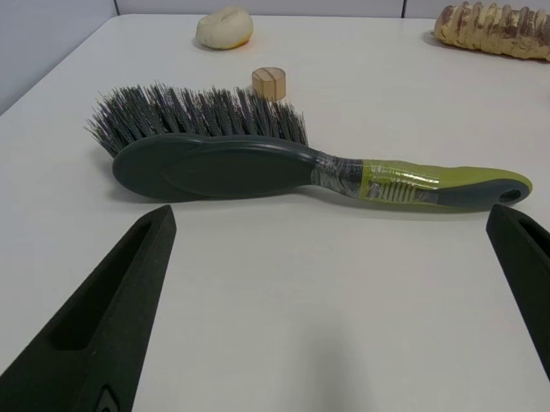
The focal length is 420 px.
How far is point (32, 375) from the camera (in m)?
0.07
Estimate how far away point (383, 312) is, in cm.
21.8
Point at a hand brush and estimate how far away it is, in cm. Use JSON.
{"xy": [212, 143], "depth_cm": 26.0}
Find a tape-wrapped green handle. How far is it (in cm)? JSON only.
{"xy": [392, 181], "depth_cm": 26.3}
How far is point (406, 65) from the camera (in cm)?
46.3
